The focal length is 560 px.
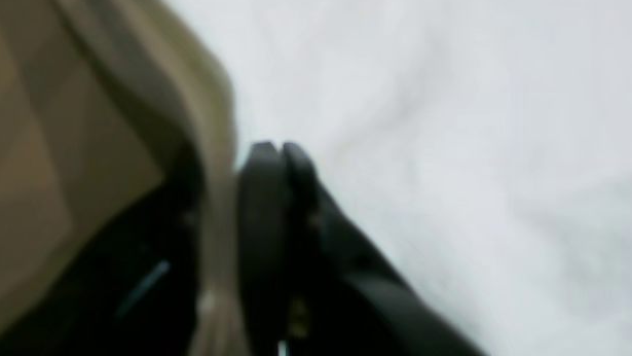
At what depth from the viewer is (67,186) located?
111mm

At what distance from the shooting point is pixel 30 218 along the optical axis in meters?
0.107

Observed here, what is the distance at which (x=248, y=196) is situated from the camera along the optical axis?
0.333ft

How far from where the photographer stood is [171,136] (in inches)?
4.55

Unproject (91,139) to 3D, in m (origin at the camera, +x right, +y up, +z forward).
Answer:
(-0.048, 0.008, 0.114)

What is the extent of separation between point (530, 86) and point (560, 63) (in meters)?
0.018

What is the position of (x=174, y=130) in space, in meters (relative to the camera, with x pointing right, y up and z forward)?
(-0.030, 0.010, 0.116)

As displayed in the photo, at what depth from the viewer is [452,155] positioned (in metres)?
0.155

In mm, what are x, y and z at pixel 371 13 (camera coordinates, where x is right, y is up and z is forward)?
(13, 41, 145)

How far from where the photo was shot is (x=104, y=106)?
11.4cm

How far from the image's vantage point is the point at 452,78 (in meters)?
0.156

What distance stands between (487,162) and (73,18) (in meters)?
0.112

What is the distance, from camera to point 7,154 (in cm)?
10.6

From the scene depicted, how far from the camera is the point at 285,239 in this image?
0.099 meters
